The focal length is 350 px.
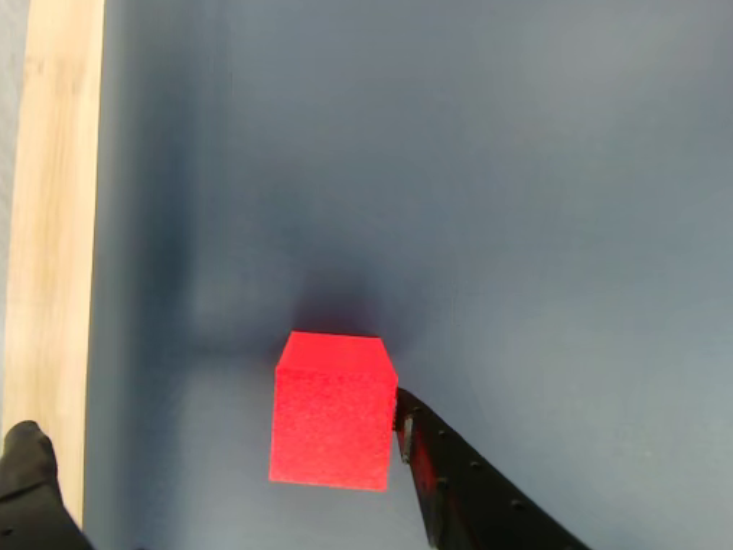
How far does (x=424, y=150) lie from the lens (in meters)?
0.133

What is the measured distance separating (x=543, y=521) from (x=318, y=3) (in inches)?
6.34

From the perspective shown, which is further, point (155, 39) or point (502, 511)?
point (155, 39)

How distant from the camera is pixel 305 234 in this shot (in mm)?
133

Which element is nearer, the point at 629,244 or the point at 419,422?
the point at 419,422

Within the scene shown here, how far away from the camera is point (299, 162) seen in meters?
0.129

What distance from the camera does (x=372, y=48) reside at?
0.414 ft

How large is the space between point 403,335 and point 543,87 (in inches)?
4.11

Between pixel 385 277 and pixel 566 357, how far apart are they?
0.076m

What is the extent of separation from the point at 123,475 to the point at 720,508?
0.817ft

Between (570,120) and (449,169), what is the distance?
46 millimetres

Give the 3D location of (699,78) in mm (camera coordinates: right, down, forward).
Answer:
(119, -71, 139)

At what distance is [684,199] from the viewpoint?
0.478 ft

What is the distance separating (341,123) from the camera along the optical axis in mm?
129

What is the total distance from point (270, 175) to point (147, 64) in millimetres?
61

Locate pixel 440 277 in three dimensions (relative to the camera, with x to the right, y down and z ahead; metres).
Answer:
(0.028, 0.001, 0.141)

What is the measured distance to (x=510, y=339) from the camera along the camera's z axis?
0.484ft

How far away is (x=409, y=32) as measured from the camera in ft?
0.416

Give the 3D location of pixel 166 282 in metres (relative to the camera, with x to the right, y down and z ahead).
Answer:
(-0.078, 0.003, 0.129)

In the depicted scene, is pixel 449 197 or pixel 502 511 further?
pixel 449 197

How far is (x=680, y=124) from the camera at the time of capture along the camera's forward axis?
141mm
